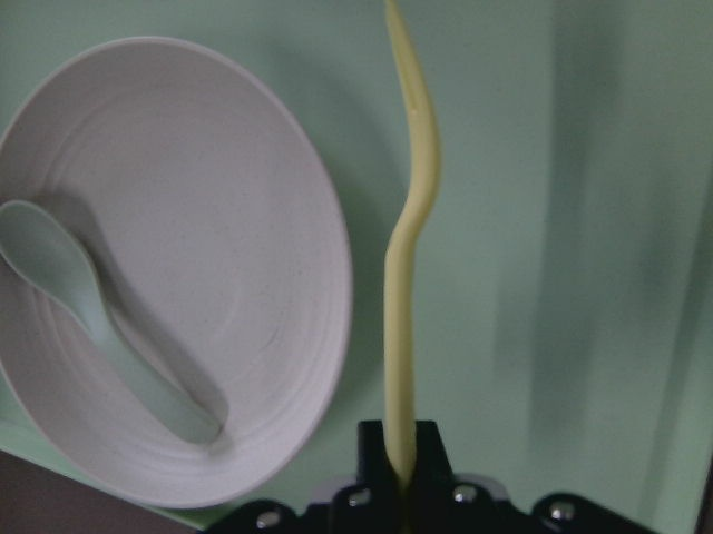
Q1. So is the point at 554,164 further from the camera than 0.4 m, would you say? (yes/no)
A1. No

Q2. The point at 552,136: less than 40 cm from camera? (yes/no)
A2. Yes

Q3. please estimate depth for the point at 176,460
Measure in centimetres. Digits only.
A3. 23.7

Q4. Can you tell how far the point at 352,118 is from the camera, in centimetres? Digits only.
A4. 21.1

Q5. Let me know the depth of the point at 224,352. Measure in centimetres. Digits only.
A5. 23.7

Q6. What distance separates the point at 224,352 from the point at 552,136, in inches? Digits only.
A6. 6.5

